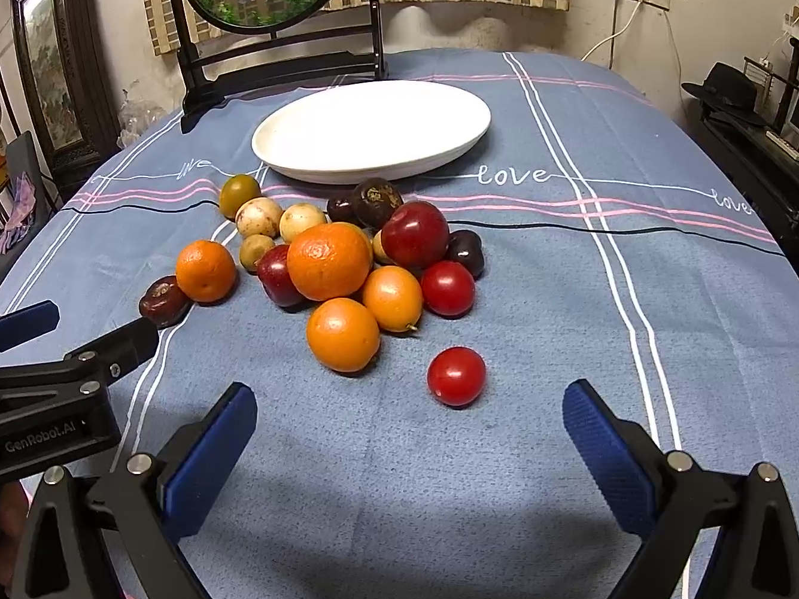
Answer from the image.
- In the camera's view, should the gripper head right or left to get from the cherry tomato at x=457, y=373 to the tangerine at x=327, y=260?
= left
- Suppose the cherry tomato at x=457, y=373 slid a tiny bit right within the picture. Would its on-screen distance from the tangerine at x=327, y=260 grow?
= yes
